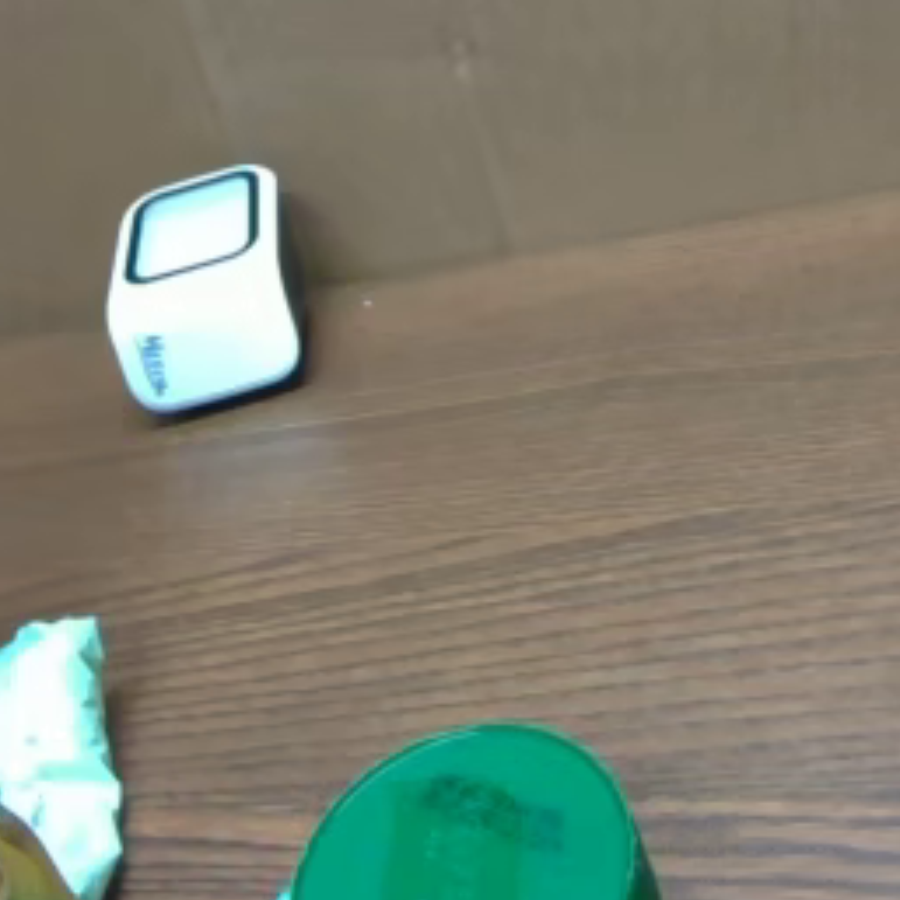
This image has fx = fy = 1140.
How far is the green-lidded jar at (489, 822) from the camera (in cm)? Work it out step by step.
Actual span ≈ 6.2 cm
Opposite edges: (320, 822), (635, 822)
Span in the image = 635 − 320 = 315 px
Depth = focal length × actual span ÷ span in the image = 1140 × 6.2 ÷ 315 = 22.4 cm
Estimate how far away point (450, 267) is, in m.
0.669
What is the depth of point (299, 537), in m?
0.459
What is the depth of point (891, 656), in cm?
32.6
